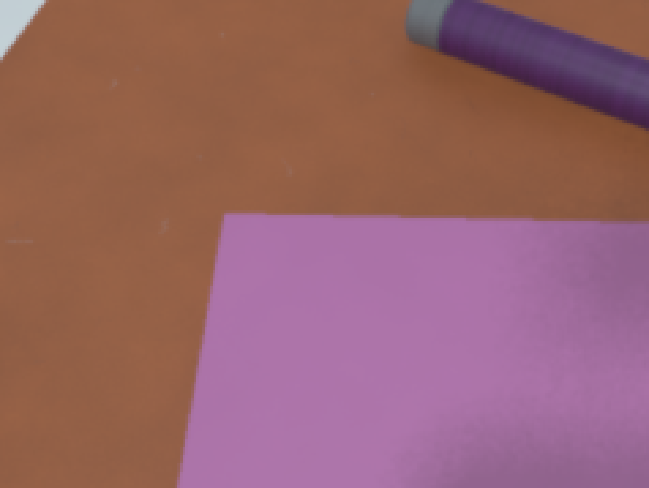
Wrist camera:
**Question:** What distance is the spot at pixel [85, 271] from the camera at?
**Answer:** 247 millimetres

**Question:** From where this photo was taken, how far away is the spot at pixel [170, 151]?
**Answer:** 277 millimetres

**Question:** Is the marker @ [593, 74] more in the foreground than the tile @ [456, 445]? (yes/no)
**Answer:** no

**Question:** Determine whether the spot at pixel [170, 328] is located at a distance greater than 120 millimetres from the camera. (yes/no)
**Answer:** yes

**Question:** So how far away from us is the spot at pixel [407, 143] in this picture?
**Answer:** 277 millimetres

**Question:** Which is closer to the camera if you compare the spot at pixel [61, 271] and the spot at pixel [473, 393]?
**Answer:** the spot at pixel [473, 393]

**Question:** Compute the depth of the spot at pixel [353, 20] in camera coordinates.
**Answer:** 317 millimetres

